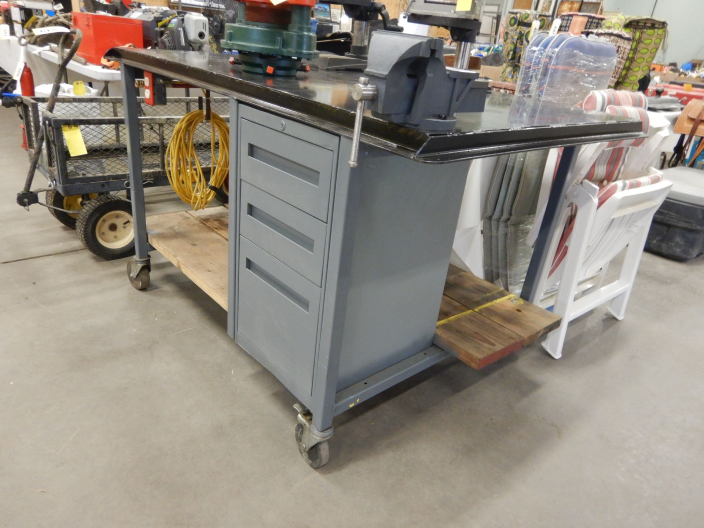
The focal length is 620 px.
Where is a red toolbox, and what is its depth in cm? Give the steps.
Pixel: (105, 34)
Endpoints: (83, 35), (141, 31)
Size in the image = sqrt((141 - 83)^2 + (35 - 31)^2) = 58 px
Actual size: about 30.9 cm
Depth = focal length * actual size / size in the image = 620 * 30.9 / 58 = 330.3 cm
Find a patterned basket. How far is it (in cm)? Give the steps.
Pixel: (639, 46)
Endpoints: (632, 91), (642, 16)
Size in the image = sqrt((642 - 632)^2 + (91 - 16)^2) = 76 px
Actual size: about 48.7 cm
Depth = focal length * actual size / size in the image = 620 * 48.7 / 76 = 397.3 cm
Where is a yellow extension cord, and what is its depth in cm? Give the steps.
Pixel: (189, 162)
Endpoints: (193, 209), (201, 110)
Size in the image = sqrt((201 - 193)^2 + (209 - 110)^2) = 99 px
Actual size: about 47.6 cm
Depth = focal length * actual size / size in the image = 620 * 47.6 / 99 = 298.1 cm
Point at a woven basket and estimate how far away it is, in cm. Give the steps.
Pixel: (579, 22)
Endpoints: (560, 24), (605, 19)
Size in the image = sqrt((605 - 560)^2 + (24 - 19)^2) = 45 px
Actual size: about 31.2 cm
Depth = focal length * actual size / size in the image = 620 * 31.2 / 45 = 429.9 cm
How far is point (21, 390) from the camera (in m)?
2.302
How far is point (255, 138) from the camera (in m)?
2.037
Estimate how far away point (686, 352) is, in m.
2.940
